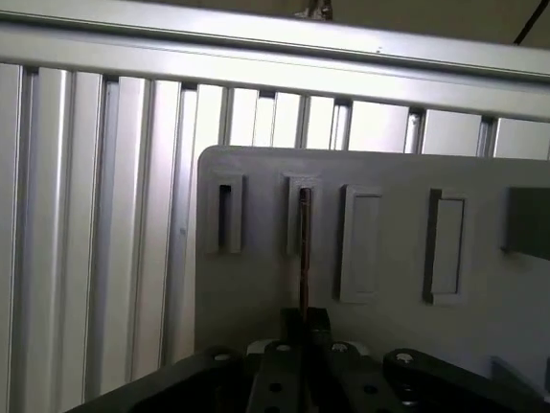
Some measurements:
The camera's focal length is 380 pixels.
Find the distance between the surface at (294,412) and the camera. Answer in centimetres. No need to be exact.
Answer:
Roughly 8 centimetres.
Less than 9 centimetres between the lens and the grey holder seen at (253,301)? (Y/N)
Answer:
N.
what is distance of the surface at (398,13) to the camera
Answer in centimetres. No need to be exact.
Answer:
97 centimetres from the camera.
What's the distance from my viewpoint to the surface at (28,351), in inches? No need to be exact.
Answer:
8 inches, roughly.
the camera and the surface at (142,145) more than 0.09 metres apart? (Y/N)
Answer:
Y.
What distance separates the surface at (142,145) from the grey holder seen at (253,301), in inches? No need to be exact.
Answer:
That's roughly 4 inches.
